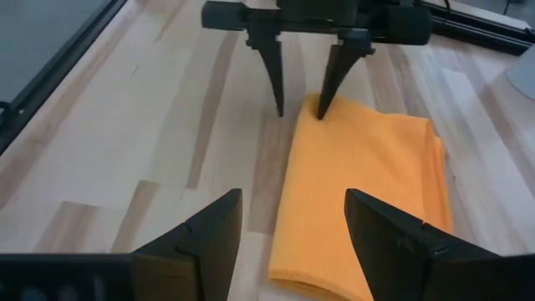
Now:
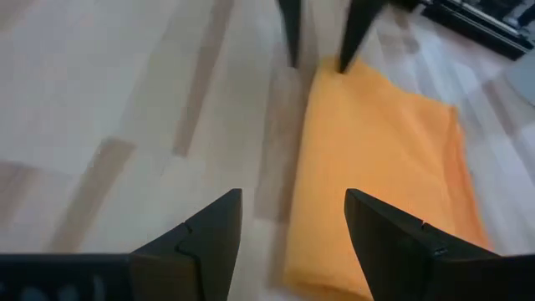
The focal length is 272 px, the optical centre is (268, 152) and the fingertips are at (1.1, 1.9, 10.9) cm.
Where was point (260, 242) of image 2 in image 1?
[252, 249]
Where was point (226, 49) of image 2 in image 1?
[226, 98]
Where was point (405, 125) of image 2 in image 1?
[382, 142]
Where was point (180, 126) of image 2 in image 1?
[191, 166]
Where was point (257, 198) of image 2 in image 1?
[251, 212]
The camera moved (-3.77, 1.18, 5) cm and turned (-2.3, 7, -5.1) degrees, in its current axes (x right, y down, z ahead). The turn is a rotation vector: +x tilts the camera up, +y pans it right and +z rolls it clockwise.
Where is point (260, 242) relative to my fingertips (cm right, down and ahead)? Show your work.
In image 1: (252, 249)
Lens distortion: small
Without the rotation = (252, 249) rotated by (2.3, -7, 5.1) degrees = (211, 235)
Disparity in x = 211 − 260 = -49 px
Pixels from centre = 211 − 268 = -57 px
Depth = (focal length × move right − pixels from centre × move ahead) / disparity = (272 × (-3.77) − (-57) × 5) / (-49) = (-1025.44 − (-285)) / (-49) = -740.44 / (-49) = 15.1 cm
Right of the camera = (x − centre x) × depth / focal length = (260 − 268) × 15.1 / 272 = -0.4 cm
Down from the camera = (y − centre y) × depth / focal length = (242 − 152) × 15.1 / 272 = 5.0 cm
From the fingertips = (right, down, depth) − fingertips = (-0.4, 5.0, 15.1) − (1.1, 1.9, 10.9) = (-1.5, 3.1, 4.2) cm
Between the fingers? no
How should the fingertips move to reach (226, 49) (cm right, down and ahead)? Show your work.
In image 1: (226, 98)
Lens distortion: small
Without the rotation = (226, 98) rotated by (2.3, -7, 5.1) degrees = (196, 80)
Disparity in y = 80 − 49 = 31 px
Pixels from centre = 80 − 152 = -72 px
Depth = (focal length × move down − pixels from centre × move ahead) / disparity = (272 × 1.18 − (-72) × 5) / 31 = (320.96 − (-360)) / 31 = 680.96 / 31 = 22.0 cm
Right of the camera = (x − centre x) × depth / focal length = (226 − 268) × 22.0 / 272 = -3.4 cm
Down from the camera = (y − centre y) × depth / focal length = (49 − 152) × 22.0 / 272 = -8.3 cm
From the fingertips = (right, down, depth) − fingertips = (-3.4, -8.3, 22.0) − (1.1, 1.9, 10.9) = (-4.5, -10.2, 11.1) cm
Between the fingers? no
